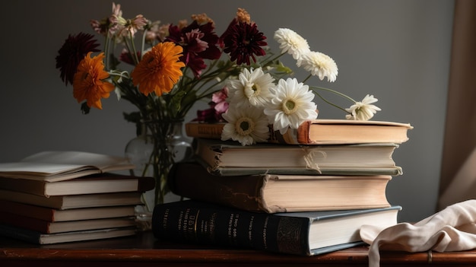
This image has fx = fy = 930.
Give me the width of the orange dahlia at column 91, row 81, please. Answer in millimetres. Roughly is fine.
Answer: The span of the orange dahlia at column 91, row 81 from edge to edge is 65 mm.
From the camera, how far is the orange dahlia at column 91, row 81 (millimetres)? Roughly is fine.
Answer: In this image, the depth of the orange dahlia at column 91, row 81 is roughly 1119 mm.
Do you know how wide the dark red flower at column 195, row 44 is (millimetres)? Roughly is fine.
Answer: The dark red flower at column 195, row 44 has a width of 57 mm.
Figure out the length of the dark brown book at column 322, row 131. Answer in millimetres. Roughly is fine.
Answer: Along its longest axis, the dark brown book at column 322, row 131 measures 255 mm.
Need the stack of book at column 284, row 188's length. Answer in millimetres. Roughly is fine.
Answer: Measured along its longest side, the stack of book at column 284, row 188 is about 282 mm.
